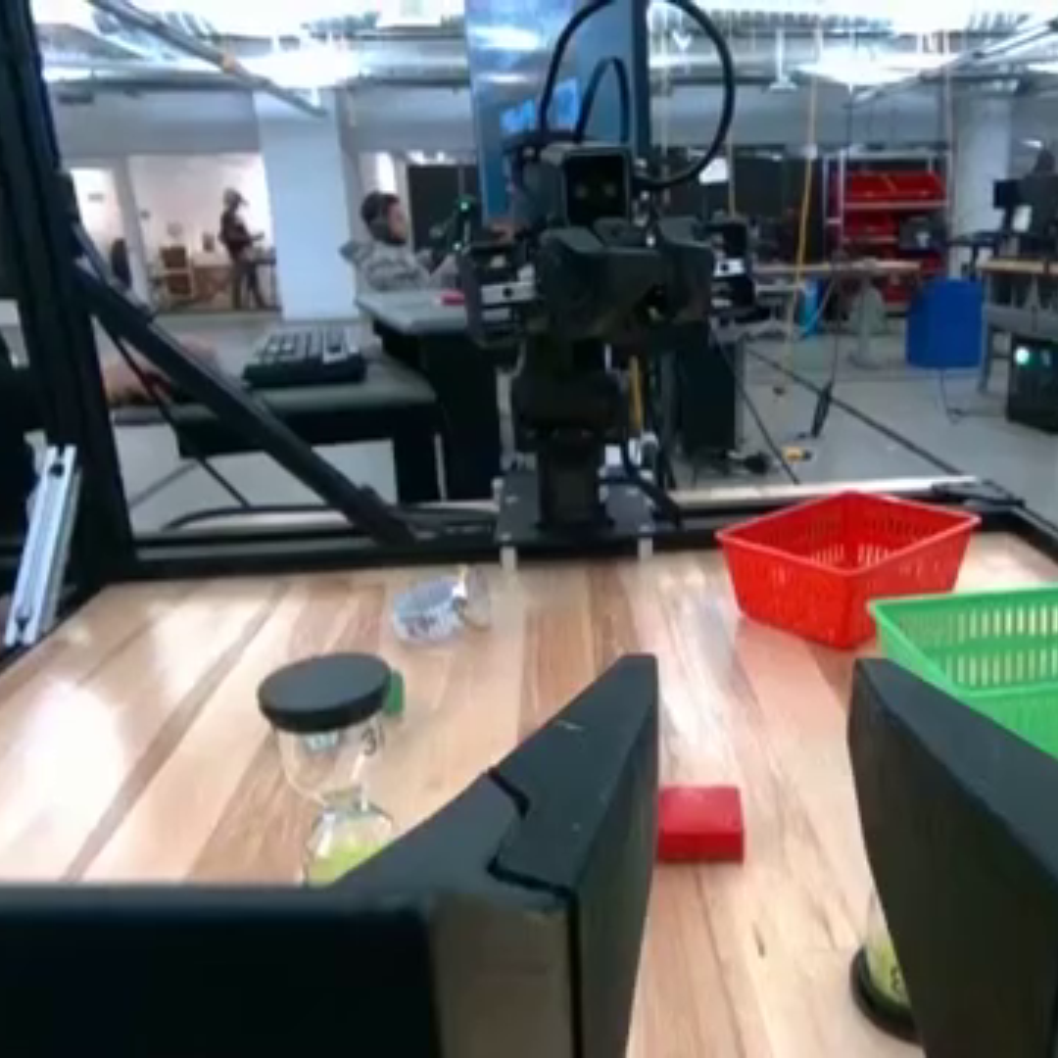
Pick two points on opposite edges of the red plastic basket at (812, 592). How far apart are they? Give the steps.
True size ≈ 16.1 cm
Edge pixels: (738, 603), (968, 533)
Apparent size = √((968 - 738)² + (603 - 533)²) = 240 px
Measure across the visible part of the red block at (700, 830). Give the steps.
True size ≈ 3.3 cm
Edge pixels: (700, 786), (700, 859)
Apparent size = 859 - 786 = 73 px
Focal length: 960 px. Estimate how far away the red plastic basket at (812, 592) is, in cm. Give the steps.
Depth = focal length · true size / apparent size = 960 · 16.1 / 240 = 64.4 cm
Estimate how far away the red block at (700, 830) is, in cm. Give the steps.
Depth = focal length · true size / apparent size = 960 · 3.3 / 73 = 43.4 cm
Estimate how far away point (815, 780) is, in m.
0.458
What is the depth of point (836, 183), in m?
4.763
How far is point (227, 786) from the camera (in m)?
0.461
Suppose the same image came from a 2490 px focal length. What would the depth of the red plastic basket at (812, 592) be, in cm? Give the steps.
Depth = focal length · true size / apparent size = 2490 · 16.1 / 240 = 167.0 cm
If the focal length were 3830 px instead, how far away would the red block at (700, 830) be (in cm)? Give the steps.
Depth = focal length · true size / apparent size = 3830 · 3.3 / 73 = 173.1 cm
